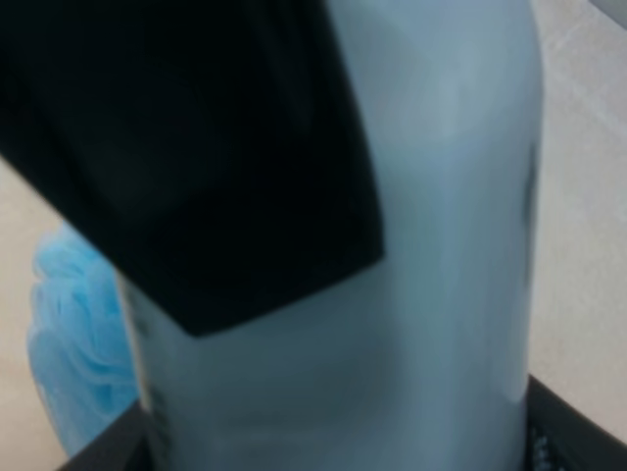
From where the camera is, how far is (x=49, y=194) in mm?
370

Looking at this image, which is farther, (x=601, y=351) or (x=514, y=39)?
(x=514, y=39)

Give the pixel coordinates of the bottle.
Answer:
[441,246]

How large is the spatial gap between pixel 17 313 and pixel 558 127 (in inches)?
14.44

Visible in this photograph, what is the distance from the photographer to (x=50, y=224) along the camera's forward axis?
36.3 cm

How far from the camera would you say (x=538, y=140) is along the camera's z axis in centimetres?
40.7

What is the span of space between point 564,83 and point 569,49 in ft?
0.110

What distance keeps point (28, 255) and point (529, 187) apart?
31.6cm

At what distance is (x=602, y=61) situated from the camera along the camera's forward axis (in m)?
0.439

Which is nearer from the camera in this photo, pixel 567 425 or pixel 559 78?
pixel 567 425

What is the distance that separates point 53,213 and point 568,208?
327mm

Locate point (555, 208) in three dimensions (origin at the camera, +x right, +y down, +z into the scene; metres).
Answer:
(0.159, -0.020, 0.386)

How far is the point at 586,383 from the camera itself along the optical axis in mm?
104

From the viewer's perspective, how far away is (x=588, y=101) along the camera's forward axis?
0.424m

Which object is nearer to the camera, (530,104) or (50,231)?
(50,231)

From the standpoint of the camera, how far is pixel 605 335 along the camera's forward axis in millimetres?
353

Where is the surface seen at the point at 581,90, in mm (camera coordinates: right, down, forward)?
(193, -106, 427)

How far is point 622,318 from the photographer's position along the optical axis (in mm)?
357
